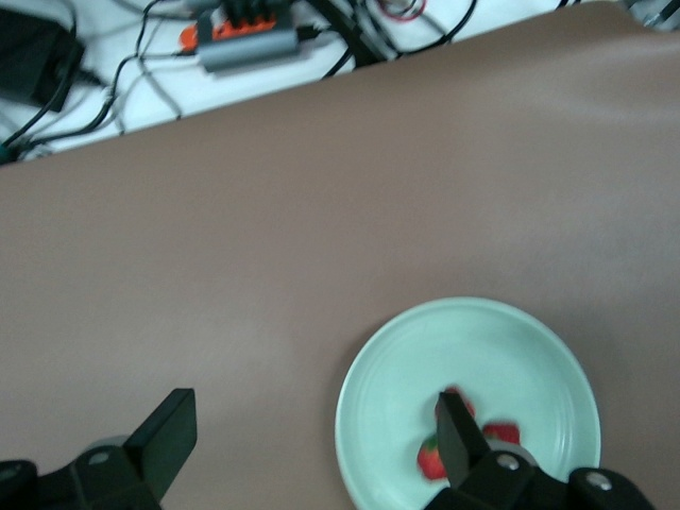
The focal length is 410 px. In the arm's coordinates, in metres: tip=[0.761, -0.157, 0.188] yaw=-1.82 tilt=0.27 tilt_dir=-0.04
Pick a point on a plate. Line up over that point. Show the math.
Plate: at (482, 345)
Where the gripper would land: (344, 371)
Error right in the picture ≈ 0.116 m
Error up in the picture ≈ 0.019 m
Picture right, in the arm's axes = (cos(yaw), sin(yaw)) = (cos(-1.82), sin(-1.82)) = (-0.247, -0.969)
Picture up, in the arm's axes = (-sin(yaw), cos(yaw)) = (0.969, -0.247)
Move = error right * picture right + error up * picture up = 0.116 * (-0.247, -0.969) + 0.019 * (0.969, -0.247) = (-0.010, -0.117) m
Target = tip + move = (0.761, -0.157) + (-0.010, -0.117) = (0.751, -0.274) m
Length of the move = sqrt((-0.010)^2 + (-0.117)^2) = 0.117 m
Lined up before moving (within 0.02 m)? 0.117 >= 0.02, so no
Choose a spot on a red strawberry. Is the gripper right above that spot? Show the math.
Red strawberry: at (430, 464)
Where the gripper would land: (344, 371)
Error right in the picture ≈ 0.066 m
Error up in the picture ≈ -0.067 m
Picture right, in the arm's axes = (cos(yaw), sin(yaw)) = (cos(-1.82), sin(-1.82)) = (-0.247, -0.969)
Picture up, in the arm's axes = (-sin(yaw), cos(yaw)) = (0.969, -0.247)
Move = error right * picture right + error up * picture up = 0.066 * (-0.247, -0.969) + (-0.067) * (0.969, -0.247) = (-0.081, -0.047) m
Target = tip + move = (0.761, -0.157) + (-0.081, -0.047) = (0.680, -0.204) m
Length of the move = sqrt((-0.081)^2 + (-0.047)^2) = 0.094 m
Lined up (within 0.02 m)? 0.094 >= 0.02, so no
